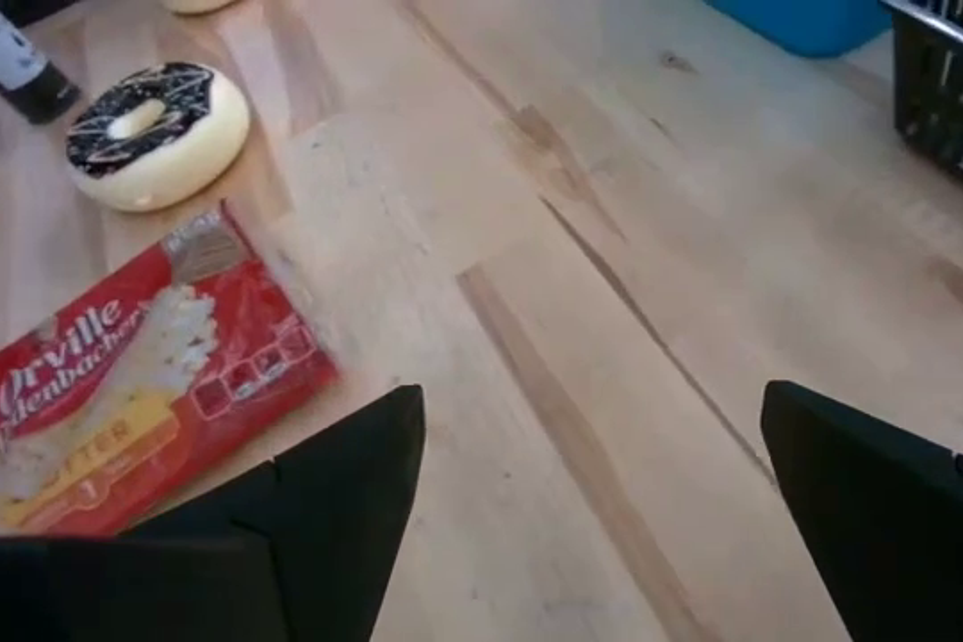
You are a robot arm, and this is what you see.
The arm brings its fingertips to the chocolate donut near column 154, row 139 by translating the gripper 18.4 cm to the left, 4.0 cm up and 16.3 cm forward.
